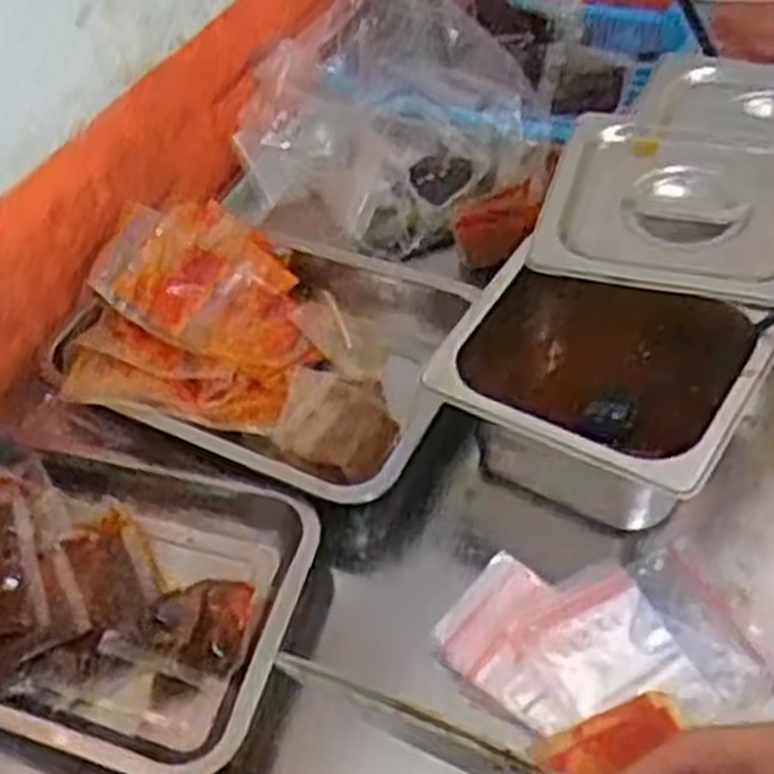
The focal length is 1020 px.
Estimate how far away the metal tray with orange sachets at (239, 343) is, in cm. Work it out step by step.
Opposite edges: (89, 270), (437, 414)
Real size ≈ 28.1 cm
Apparent size = √((437 − 89)² + (414 − 270)²) = 377 px
Depth = focal length × real size / apparent size = 1020 × 28.1 / 377 = 76.0 cm
